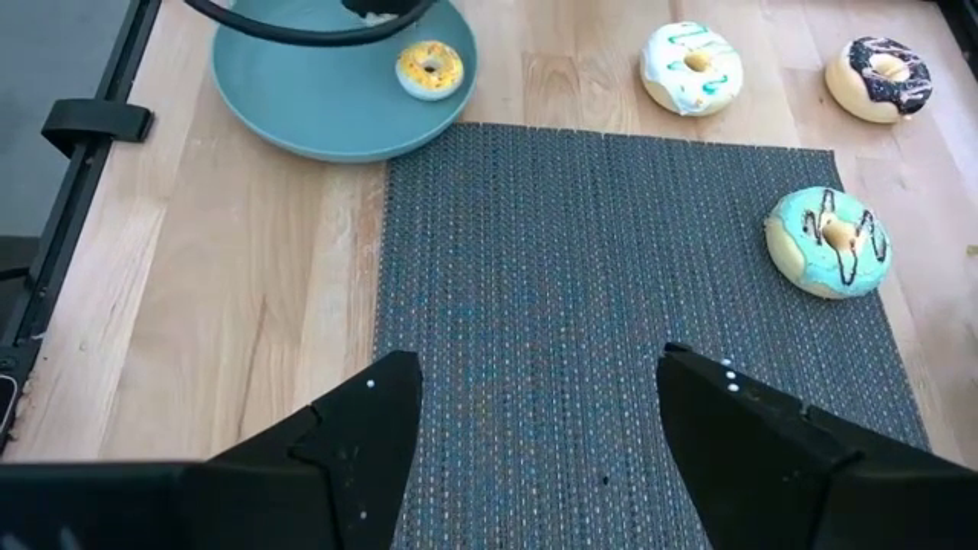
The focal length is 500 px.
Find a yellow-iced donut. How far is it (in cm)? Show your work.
Pixel: (430, 61)
Edges: (396, 71), (463, 71)
Apparent size = 463 - 396 = 67 px
Physical size ~ 4.8 cm
Depth = focal length * physical size / apparent size = 500 * 4.8 / 67 = 35.8 cm
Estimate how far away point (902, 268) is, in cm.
36.9
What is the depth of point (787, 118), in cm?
41.2
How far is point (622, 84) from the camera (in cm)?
40.1
